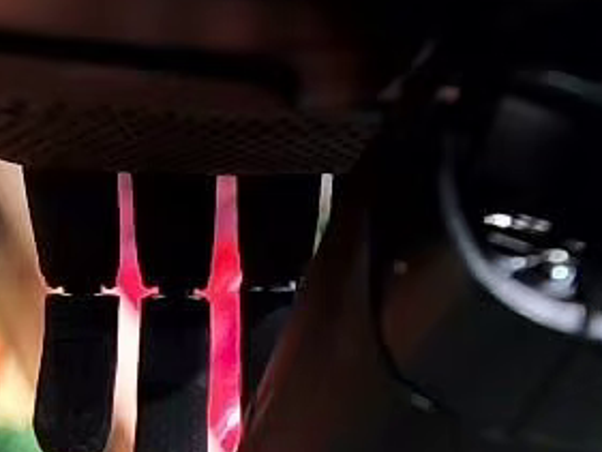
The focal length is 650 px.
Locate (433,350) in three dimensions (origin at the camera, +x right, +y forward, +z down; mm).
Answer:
(10, 51, 10)

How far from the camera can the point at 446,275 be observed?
4.9cm

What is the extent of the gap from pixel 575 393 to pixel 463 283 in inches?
0.49

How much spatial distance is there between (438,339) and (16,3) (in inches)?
1.58

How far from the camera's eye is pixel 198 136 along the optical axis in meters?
0.077

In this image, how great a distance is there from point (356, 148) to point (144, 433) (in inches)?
3.14

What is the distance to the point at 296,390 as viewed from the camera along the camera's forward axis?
5.9 centimetres

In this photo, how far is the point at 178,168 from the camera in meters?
0.090

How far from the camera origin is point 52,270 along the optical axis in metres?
0.136

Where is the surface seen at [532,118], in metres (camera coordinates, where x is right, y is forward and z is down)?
(0.018, 0.055, -0.008)

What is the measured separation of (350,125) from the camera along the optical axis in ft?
0.238

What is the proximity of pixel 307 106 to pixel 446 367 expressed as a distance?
2.7cm

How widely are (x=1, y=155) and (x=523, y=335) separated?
0.066m

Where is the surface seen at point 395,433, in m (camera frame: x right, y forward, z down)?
(0.008, 0.054, 0.018)

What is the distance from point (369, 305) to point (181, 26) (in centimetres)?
2.6

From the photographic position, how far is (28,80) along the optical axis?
0.192 ft

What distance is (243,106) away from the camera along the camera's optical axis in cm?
6.3

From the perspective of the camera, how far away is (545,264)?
2.06 inches
